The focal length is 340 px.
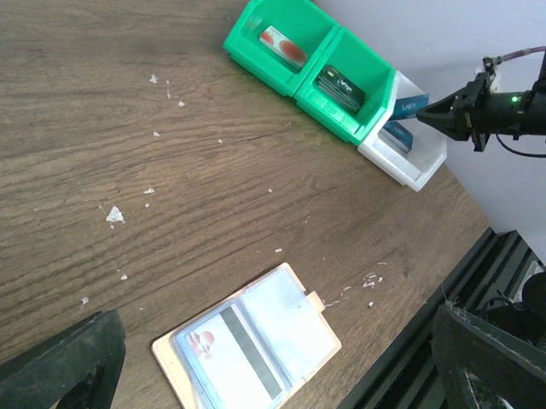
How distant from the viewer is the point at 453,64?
657 mm

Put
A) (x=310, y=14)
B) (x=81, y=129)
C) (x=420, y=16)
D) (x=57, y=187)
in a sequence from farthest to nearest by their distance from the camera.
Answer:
(x=420, y=16) > (x=310, y=14) > (x=81, y=129) > (x=57, y=187)

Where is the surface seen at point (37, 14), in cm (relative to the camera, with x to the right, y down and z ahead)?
(-26.8, -21.7, 37.0)

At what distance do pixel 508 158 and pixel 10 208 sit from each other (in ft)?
2.514

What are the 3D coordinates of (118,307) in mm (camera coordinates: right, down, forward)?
(-127, 80, 267)

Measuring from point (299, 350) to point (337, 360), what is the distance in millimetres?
52

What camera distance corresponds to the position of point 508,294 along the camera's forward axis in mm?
541

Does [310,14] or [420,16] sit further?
[420,16]

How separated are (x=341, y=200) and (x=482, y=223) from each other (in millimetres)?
343

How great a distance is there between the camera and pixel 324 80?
56.6 cm

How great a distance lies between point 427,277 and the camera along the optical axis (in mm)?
470

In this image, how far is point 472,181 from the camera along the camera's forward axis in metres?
0.696

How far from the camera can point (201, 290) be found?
1.005 feet

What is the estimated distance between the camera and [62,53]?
361 millimetres

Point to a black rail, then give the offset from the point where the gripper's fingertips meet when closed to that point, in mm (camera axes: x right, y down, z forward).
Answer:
(409, 375), offset (150, 155, 278)

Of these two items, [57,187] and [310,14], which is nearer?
[57,187]

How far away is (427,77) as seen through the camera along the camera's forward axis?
2.289 ft

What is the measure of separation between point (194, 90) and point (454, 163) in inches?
22.19
